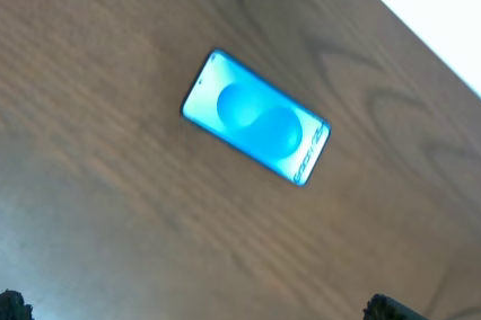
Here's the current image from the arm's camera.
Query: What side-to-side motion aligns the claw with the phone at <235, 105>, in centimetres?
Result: right by 3.5
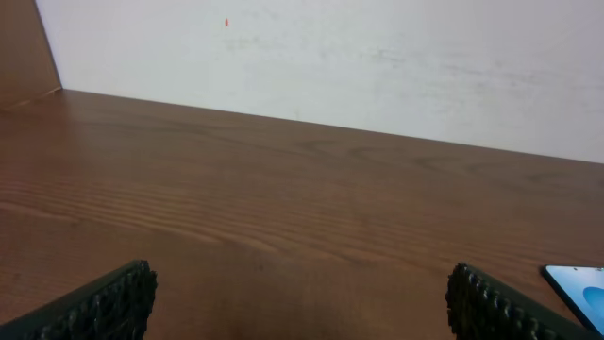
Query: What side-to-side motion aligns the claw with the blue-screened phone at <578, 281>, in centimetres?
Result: right by 28.4
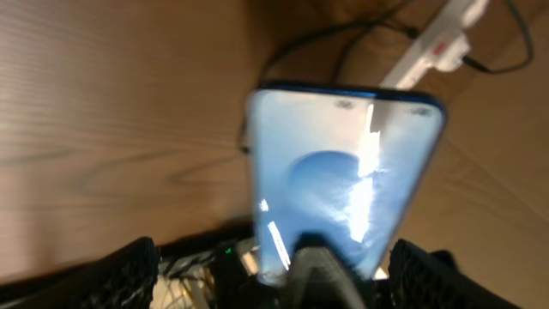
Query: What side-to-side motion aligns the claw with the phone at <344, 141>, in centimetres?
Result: right by 2.8
